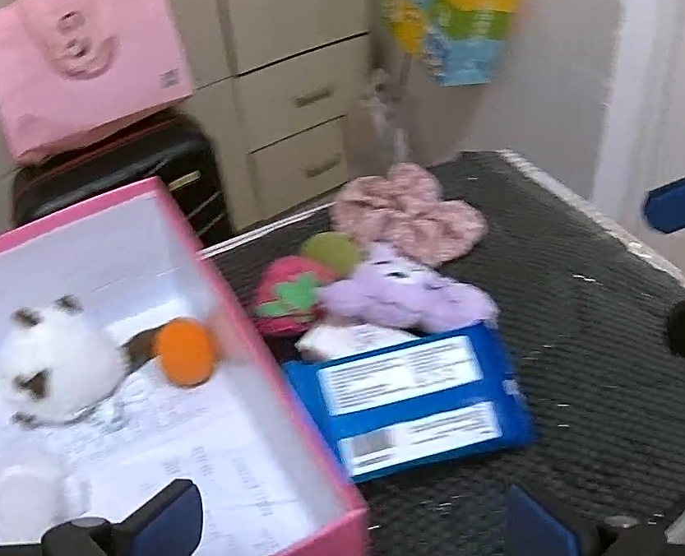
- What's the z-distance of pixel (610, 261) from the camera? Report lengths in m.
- 0.48 m
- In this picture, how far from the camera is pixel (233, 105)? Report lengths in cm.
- 124 cm
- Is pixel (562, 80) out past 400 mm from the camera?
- Yes
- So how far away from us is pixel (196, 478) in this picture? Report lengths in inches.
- 14 in
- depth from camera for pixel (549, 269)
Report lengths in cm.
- 47 cm
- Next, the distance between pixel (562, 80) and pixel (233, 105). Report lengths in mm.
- 661 mm
